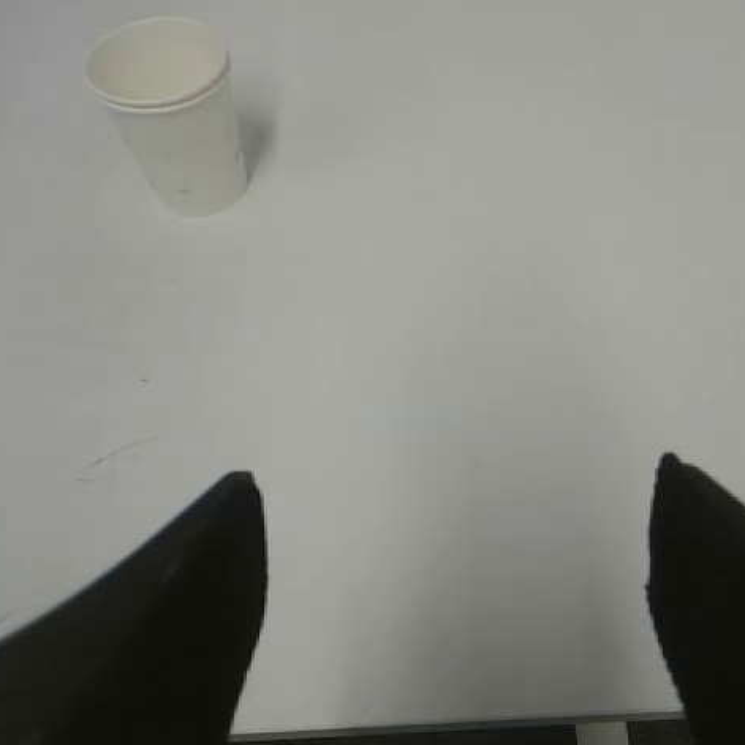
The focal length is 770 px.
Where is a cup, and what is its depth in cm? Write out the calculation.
Location: (174, 119)
Endpoints: (127, 145), (230, 83)
Apparent size = √((230 − 127)² + (145 − 83)²) = 120 px
Real size ≈ 6.2 cm
Depth = focal length × real size / apparent size = 770 × 6.2 / 120 = 39.8 cm
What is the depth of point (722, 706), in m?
0.096
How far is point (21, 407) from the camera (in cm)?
38.0
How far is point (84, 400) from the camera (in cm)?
38.3
